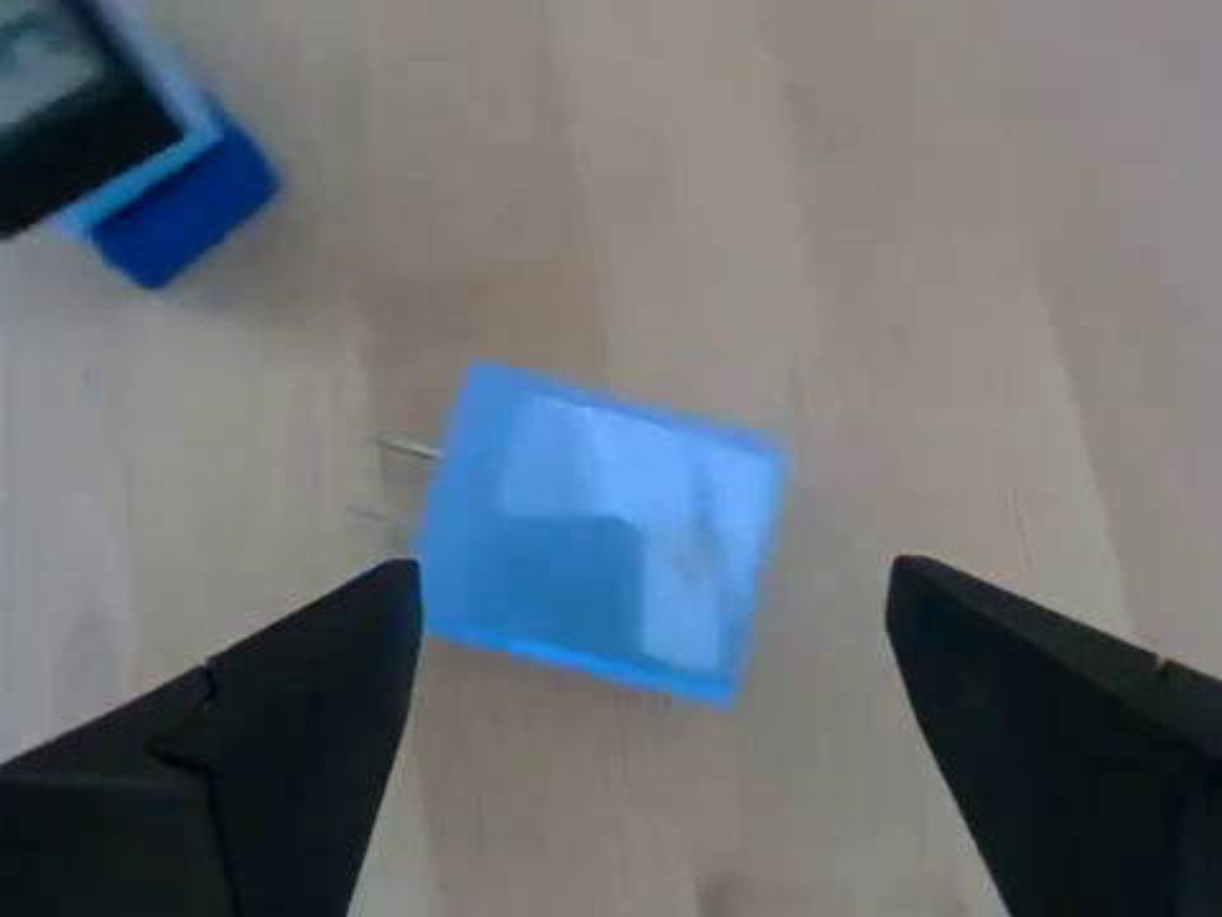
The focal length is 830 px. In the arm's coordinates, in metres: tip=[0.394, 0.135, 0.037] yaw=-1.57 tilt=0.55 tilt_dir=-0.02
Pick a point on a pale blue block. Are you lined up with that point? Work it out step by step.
Pale blue block: at (594, 543)
Spot straight below the gripper: (654, 604)
Offset right in the image ≈ -0.009 m
Offset up in the image ≈ 0.010 m
Image right, in the arm's axes = (cos(yaw), sin(yaw)) = (cos(-1.57), sin(-1.57)) = (0.001, -1.000)
Image up, in the arm's axes = (-sin(yaw), cos(yaw)) = (1.000, 0.001)
Move = offset right * image right + offset up * image up = -0.009 * (0.001, -1.000) + 0.010 * (1.000, 0.001) = (0.010, 0.009) m
Target = tip + move = (0.394, 0.135) + (0.010, 0.009) = (0.404, 0.144) m
Distance to move = sqrt(0.010^2 + 0.009^2) = 0.013 m
Lined up (within 0.02 m)? 0.013 < 0.02, so yes
